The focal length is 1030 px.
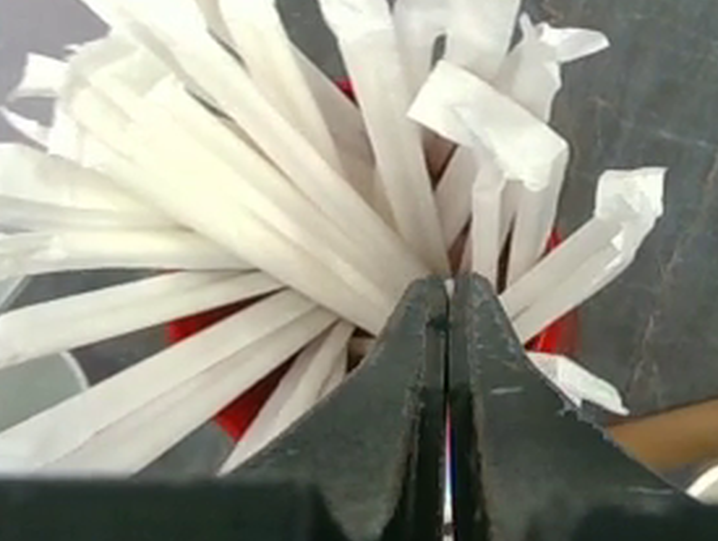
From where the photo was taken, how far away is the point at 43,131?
235mm

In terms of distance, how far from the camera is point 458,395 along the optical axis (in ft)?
0.338

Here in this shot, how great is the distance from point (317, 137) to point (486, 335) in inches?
5.93

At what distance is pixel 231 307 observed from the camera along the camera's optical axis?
0.289 meters

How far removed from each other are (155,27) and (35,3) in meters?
0.199

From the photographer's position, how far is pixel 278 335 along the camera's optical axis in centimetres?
28.6

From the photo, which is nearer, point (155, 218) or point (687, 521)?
point (687, 521)

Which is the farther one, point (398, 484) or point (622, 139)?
point (622, 139)

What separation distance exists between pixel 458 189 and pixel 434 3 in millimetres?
53

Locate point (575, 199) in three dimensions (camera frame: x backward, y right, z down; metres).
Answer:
(-0.409, 0.088, -0.029)

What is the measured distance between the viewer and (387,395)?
3.95 inches

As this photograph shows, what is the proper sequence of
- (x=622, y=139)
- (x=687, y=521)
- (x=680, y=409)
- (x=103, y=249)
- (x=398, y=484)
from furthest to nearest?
(x=622, y=139)
(x=680, y=409)
(x=103, y=249)
(x=398, y=484)
(x=687, y=521)

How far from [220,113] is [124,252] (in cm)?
4.1

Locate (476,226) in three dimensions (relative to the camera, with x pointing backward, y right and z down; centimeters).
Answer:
(-23.1, 2.7, -1.0)

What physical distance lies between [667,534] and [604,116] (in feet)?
1.302

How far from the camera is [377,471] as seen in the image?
83 millimetres

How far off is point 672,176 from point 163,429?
24.3cm

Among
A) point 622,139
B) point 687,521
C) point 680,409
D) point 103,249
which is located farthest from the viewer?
point 622,139

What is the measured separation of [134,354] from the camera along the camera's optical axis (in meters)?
0.383

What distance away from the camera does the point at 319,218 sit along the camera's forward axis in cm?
26.9

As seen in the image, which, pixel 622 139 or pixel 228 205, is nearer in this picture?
pixel 228 205

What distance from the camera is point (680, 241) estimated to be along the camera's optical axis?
15.62 inches

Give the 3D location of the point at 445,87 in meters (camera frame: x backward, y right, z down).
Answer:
(-0.217, 0.019, -0.039)
